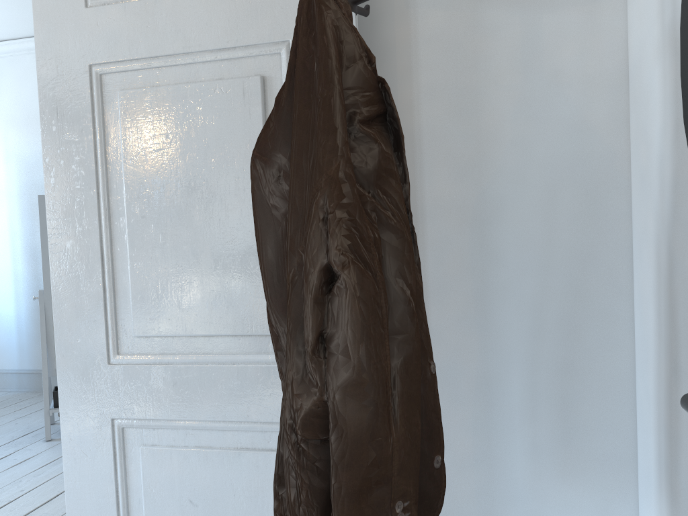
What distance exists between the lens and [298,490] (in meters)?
0.72

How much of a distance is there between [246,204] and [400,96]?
0.36m

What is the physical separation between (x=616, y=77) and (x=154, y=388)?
1054 millimetres

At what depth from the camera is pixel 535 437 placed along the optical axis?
3.70ft

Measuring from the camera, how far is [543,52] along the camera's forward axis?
1.09m

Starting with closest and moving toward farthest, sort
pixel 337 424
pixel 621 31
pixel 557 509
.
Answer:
pixel 337 424
pixel 621 31
pixel 557 509

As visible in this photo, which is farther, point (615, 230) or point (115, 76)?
point (115, 76)

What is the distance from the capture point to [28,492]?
111 inches

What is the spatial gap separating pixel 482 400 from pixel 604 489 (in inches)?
10.7

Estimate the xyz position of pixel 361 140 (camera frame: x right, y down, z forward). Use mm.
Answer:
(22, -159, 737)

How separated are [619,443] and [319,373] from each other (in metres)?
0.70

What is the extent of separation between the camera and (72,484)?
1.25 metres

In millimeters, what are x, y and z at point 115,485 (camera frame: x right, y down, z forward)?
(-472, 448, 1232)

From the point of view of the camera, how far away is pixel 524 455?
44.6 inches

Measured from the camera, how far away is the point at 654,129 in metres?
0.92

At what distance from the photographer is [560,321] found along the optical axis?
111cm

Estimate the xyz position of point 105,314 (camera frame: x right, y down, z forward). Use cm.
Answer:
(-49, 9, 122)

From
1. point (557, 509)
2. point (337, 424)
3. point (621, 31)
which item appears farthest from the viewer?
point (557, 509)

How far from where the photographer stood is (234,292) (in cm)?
115

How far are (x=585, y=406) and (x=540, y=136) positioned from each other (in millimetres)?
508

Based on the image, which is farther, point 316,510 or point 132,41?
point 132,41

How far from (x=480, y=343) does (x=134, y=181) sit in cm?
75
